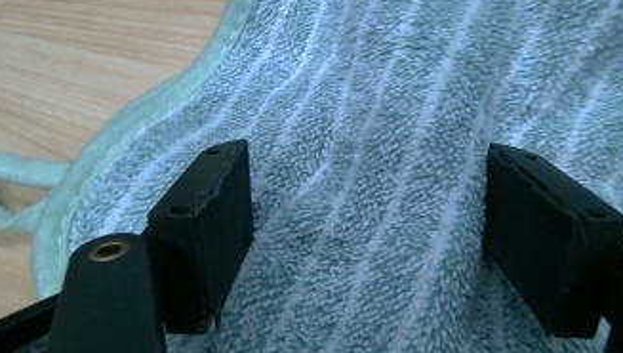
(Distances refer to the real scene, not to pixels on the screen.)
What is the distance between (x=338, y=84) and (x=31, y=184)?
0.325 ft

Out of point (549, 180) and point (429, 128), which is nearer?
point (549, 180)

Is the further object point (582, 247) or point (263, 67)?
point (263, 67)

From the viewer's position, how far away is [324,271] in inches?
3.62

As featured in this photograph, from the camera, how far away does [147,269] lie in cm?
6.2

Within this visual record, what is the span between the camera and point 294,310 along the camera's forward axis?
0.089 m

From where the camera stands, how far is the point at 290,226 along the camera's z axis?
98 mm

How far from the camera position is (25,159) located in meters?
0.136

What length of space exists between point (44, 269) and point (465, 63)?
0.121 metres

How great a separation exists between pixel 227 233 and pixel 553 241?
0.196 feet

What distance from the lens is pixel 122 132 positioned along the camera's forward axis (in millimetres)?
122

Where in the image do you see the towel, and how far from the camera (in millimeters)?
(423, 73), 109 millimeters

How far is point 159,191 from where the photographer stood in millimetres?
102

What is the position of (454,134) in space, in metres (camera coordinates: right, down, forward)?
(0.035, -0.010, 0.098)

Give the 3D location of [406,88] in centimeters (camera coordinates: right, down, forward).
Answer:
(2.5, -2.3, 10.8)

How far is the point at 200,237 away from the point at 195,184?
12 mm

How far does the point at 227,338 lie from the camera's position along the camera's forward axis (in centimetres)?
8.7

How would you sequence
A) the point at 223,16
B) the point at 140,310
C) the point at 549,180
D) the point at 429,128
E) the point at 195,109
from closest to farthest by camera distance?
the point at 140,310
the point at 549,180
the point at 429,128
the point at 195,109
the point at 223,16
